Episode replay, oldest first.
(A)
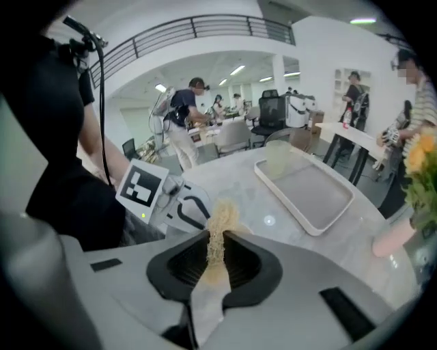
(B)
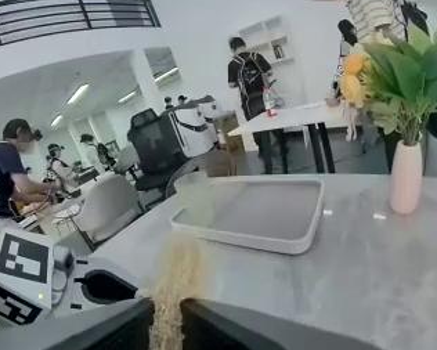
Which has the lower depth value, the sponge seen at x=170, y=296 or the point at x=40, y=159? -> The sponge seen at x=170, y=296.
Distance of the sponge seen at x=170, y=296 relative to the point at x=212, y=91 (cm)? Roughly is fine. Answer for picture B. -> Around 396 centimetres.
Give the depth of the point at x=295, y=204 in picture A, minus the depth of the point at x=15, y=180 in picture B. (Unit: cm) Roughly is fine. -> -57 centimetres.
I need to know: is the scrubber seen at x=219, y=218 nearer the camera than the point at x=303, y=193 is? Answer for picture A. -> Yes.
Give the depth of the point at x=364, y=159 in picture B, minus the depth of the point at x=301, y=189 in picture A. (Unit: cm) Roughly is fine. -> 193 centimetres.
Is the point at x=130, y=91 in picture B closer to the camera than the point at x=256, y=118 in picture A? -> No.
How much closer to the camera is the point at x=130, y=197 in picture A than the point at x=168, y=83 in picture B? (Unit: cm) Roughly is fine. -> 406 centimetres.
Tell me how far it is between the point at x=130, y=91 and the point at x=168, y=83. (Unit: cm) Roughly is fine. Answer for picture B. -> Around 84 centimetres.
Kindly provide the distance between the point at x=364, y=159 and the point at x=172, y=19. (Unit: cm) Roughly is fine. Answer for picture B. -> Around 393 centimetres.
